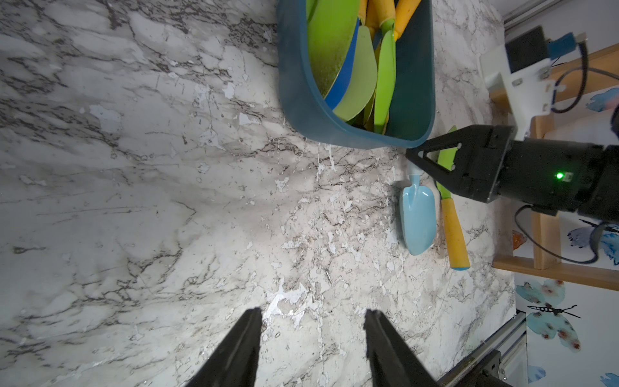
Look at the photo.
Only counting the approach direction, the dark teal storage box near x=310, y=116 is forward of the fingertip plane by eleven centimetres.
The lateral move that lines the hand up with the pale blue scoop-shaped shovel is fifteen centimetres right.
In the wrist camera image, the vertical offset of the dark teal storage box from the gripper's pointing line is six centimetres up.
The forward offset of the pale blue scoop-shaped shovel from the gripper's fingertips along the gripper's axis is twenty centimetres.
